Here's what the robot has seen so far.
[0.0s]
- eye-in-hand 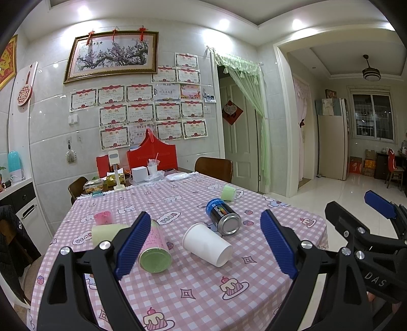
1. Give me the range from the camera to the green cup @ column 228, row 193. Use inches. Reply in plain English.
Looking through the camera, the green cup @ column 228, row 193 is about 22.4 inches away.
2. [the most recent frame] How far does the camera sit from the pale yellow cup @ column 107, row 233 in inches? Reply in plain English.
Measured from the camera, the pale yellow cup @ column 107, row 233 is 11.2 inches away.
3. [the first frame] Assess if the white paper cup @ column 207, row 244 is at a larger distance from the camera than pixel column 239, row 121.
No.
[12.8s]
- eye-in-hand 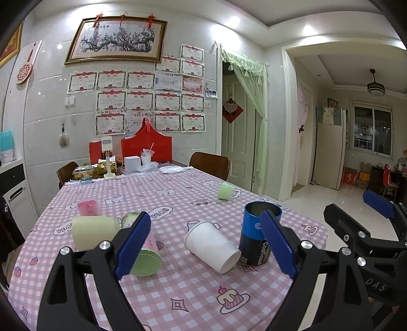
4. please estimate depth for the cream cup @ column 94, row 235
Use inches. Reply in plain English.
From the viewpoint of this photo, the cream cup @ column 94, row 235 is 9.0 inches away.
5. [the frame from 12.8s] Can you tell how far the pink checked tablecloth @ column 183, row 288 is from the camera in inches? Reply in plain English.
The pink checked tablecloth @ column 183, row 288 is at a depth of 7.8 inches.
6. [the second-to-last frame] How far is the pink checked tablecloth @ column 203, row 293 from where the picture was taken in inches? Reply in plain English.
The distance from the camera to the pink checked tablecloth @ column 203, row 293 is 8.2 inches.
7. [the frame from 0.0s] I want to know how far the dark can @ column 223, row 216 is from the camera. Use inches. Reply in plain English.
In camera coordinates, the dark can @ column 223, row 216 has a depth of 14.2 inches.
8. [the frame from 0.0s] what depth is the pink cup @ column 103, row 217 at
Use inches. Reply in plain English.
Looking through the camera, the pink cup @ column 103, row 217 is about 14.3 inches away.
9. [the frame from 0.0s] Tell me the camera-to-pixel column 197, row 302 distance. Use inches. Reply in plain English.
The z-distance from the camera to pixel column 197, row 302 is 7.4 inches.
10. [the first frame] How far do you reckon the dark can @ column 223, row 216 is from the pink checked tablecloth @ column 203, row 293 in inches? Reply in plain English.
Between the dark can @ column 223, row 216 and the pink checked tablecloth @ column 203, row 293, the distance is 7.4 inches.
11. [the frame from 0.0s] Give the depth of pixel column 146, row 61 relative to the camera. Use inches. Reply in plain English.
The range from the camera to pixel column 146, row 61 is 47.2 inches.
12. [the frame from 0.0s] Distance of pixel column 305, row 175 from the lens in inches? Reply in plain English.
The distance from the camera to pixel column 305, row 175 is 110.6 inches.
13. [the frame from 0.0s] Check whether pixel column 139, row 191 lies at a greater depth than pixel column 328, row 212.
Yes.
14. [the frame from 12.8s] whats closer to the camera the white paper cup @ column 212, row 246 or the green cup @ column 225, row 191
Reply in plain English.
The white paper cup @ column 212, row 246 and the green cup @ column 225, row 191 differ in depth, and the closer of them is the white paper cup.
